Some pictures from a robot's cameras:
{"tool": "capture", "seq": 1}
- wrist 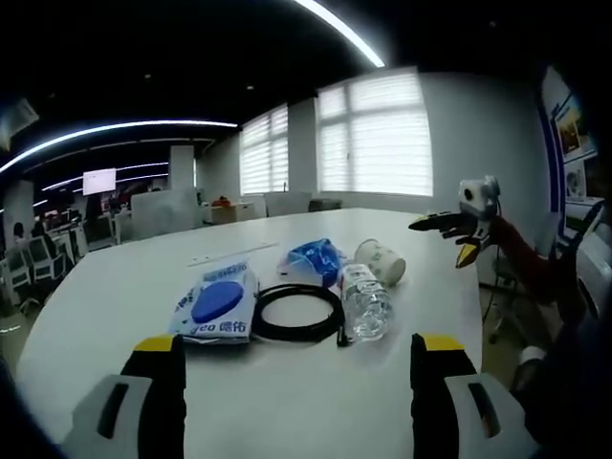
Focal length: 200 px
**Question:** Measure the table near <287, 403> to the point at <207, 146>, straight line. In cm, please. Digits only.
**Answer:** 677.3

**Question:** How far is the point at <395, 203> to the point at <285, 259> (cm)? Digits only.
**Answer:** 224.2

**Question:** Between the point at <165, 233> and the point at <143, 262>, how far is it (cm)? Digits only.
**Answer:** 61.2

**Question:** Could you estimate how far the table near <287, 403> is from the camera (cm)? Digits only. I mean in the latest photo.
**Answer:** 13.1

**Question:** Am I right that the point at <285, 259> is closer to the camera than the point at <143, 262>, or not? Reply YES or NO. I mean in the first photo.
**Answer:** YES.

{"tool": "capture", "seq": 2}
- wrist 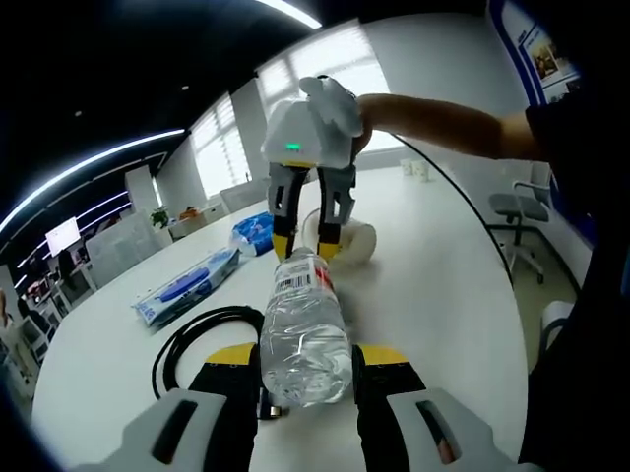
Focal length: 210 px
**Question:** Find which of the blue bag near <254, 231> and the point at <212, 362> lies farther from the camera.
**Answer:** blue bag near <254, 231>

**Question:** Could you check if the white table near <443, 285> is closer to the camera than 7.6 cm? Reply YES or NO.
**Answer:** NO.

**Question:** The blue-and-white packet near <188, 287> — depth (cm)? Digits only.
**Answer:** 28.1

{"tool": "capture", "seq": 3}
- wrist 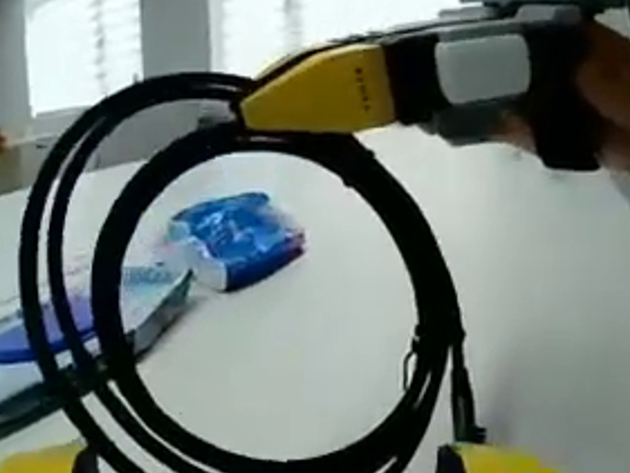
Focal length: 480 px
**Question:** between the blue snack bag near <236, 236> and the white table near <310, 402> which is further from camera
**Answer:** blue snack bag

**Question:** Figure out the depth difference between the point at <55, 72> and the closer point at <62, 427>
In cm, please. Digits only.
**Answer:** 339.2

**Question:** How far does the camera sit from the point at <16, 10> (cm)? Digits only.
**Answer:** 362.0

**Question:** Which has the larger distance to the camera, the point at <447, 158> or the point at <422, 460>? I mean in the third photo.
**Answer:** point at <447, 158>

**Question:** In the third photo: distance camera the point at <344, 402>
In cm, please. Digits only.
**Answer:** 24.9

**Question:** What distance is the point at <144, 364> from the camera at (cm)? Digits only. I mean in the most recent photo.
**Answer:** 28.4

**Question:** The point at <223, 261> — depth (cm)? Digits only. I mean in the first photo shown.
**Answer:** 48.1

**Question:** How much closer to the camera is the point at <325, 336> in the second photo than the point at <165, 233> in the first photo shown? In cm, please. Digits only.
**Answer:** 87.0

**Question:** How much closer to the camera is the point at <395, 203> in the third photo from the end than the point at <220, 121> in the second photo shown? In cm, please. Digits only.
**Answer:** 78.6

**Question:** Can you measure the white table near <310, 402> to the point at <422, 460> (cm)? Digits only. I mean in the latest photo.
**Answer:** 7.3

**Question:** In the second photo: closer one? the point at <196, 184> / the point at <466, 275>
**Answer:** point at <466, 275>

